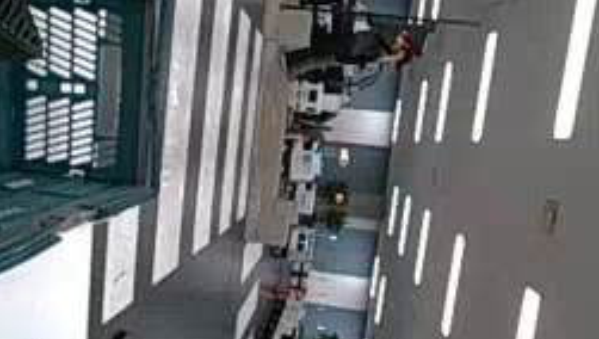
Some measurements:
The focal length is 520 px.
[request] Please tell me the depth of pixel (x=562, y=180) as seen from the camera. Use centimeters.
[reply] 405
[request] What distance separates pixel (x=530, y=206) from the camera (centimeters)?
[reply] 454
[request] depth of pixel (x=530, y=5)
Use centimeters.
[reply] 538
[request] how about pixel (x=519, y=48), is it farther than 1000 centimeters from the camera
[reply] no
